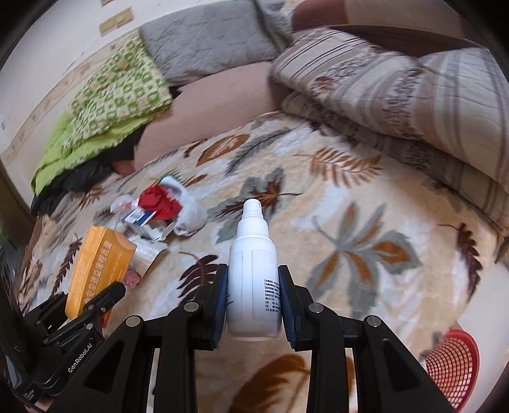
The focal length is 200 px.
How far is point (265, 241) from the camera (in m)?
0.108
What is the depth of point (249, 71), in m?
0.568
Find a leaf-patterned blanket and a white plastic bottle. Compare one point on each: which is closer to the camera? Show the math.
Leaf-patterned blanket: at (366, 197), depth ≈ 25.5 cm
White plastic bottle: at (253, 270), depth ≈ 9.4 cm
Depths: 9.4 < 25.5
Closer: white plastic bottle
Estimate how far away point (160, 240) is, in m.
0.260
